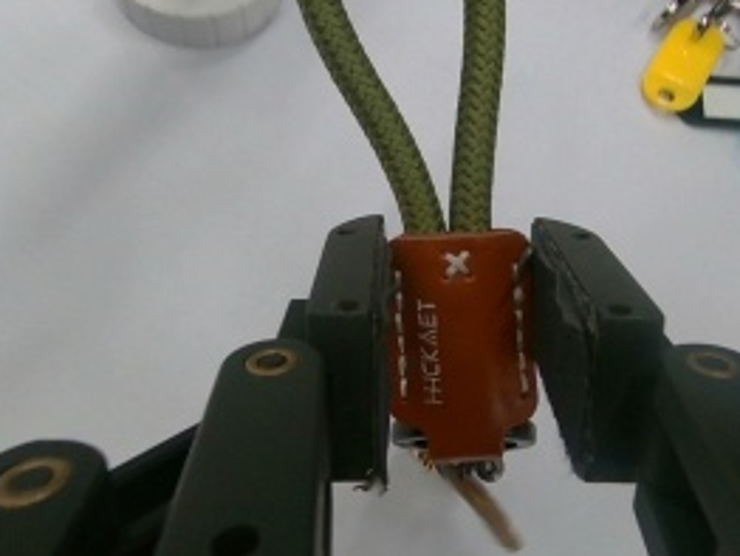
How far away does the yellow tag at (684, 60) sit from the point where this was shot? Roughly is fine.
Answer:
23 cm
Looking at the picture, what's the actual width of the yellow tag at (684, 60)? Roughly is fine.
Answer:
2 cm
